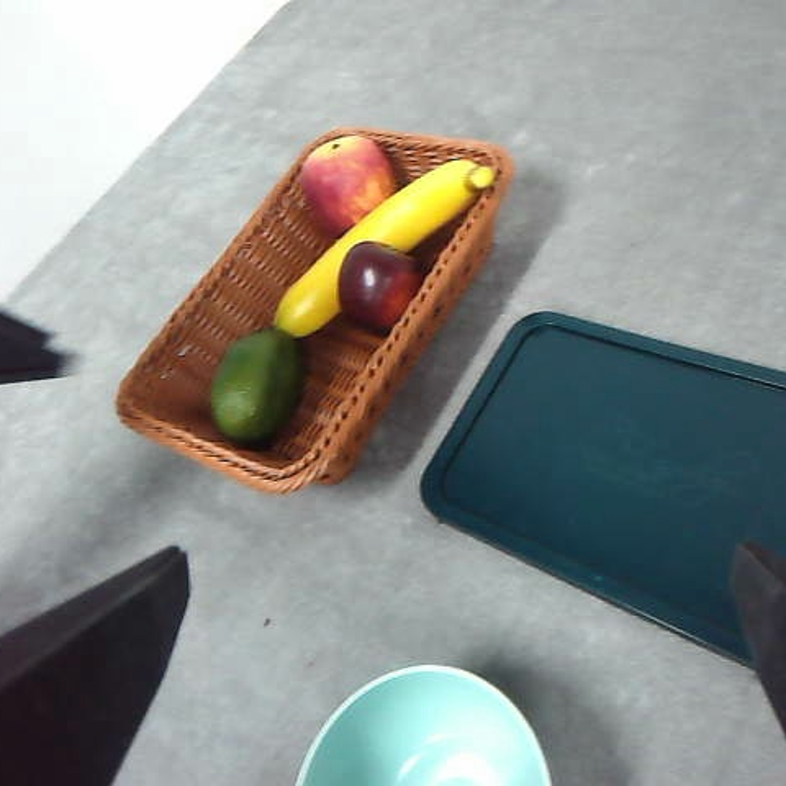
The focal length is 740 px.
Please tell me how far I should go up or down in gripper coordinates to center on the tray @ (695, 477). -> Move 4.8 inches down.
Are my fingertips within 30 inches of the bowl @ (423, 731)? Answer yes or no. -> Yes
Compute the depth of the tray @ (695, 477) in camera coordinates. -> I'd say 16.3 inches.
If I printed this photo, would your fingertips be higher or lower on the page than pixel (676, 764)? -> In the photo, the fingertips appear higher than pixel (676, 764).
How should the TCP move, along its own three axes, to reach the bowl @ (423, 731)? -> Go 0.8 inches to the left, 8.9 inches down and 7.3 inches forward.
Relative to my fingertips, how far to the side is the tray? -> 5.2 inches to the right, roughly.
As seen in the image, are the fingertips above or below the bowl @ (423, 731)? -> In the image, the fingertips are above the bowl @ (423, 731).
